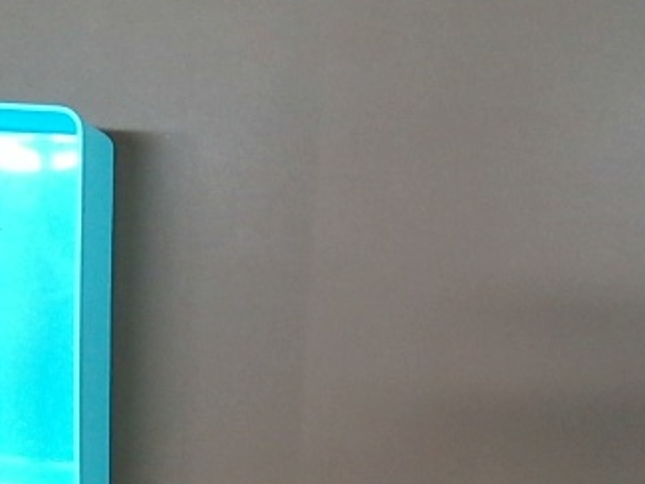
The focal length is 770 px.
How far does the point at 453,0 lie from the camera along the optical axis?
60.4 centimetres

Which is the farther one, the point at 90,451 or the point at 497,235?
the point at 497,235

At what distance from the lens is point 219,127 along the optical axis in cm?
61.6

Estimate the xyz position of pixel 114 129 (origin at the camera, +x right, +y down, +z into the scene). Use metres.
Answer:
(-0.164, -0.087, 0.618)

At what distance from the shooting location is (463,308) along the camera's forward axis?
0.616m

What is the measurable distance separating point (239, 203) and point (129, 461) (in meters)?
0.236

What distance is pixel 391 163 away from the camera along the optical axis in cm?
61.2

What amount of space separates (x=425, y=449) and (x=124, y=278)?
0.284 metres

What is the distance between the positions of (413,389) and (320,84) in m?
0.253

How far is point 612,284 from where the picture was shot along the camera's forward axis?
2.005 ft

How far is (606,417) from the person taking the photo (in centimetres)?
61.7

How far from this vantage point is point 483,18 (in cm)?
60.4

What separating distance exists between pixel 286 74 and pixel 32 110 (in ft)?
0.625

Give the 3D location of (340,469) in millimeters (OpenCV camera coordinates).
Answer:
(15, 190, 627)

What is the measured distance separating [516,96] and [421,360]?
0.219m

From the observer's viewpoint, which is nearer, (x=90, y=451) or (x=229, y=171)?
(x=90, y=451)

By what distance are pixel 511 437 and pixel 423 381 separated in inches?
3.41

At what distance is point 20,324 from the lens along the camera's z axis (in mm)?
631

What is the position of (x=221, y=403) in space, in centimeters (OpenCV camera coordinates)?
(-8.4, 13.4, 62.7)

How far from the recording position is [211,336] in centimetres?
62.5
